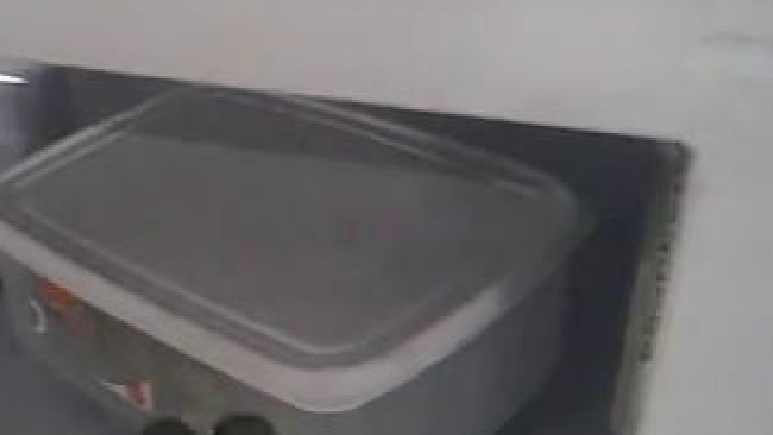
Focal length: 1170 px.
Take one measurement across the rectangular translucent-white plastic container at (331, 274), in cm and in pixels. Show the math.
True size ≈ 19.9 cm
Opposite edges: (52, 147), (528, 397)
Size in pixels = √((528 − 52)² + (397 − 147)²) = 538 px
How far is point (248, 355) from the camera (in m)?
0.33
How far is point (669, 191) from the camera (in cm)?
22.0
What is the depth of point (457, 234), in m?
0.37
